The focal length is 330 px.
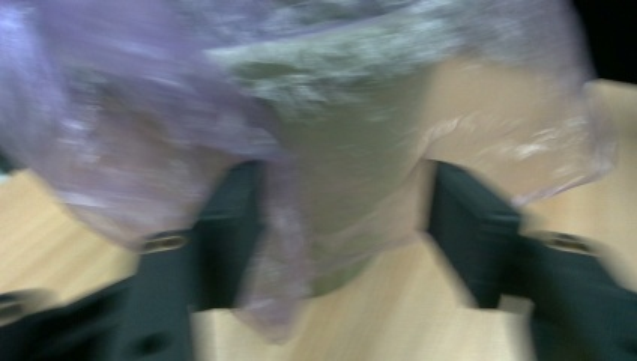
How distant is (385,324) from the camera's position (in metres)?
0.226

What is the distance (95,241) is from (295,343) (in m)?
0.206

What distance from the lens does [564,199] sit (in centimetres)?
29.0

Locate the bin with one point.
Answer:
[353,173]

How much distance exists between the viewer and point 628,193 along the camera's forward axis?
29.0 centimetres

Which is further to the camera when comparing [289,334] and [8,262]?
[8,262]

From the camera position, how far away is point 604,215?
0.275m

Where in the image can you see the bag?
(278, 248)

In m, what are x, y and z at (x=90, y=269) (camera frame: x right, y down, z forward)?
(-0.191, 0.075, 0.272)

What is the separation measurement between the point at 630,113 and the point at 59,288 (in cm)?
59.3

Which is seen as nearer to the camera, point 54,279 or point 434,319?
point 434,319

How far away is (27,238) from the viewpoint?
0.300 metres

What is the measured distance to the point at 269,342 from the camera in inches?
8.75

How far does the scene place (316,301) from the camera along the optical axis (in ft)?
0.790

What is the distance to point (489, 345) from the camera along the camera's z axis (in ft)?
0.697

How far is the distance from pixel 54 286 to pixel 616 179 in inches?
19.73

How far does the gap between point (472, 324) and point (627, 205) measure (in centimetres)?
19.0

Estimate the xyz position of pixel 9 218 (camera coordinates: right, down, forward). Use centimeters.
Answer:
(-30.4, 3.8, 31.8)
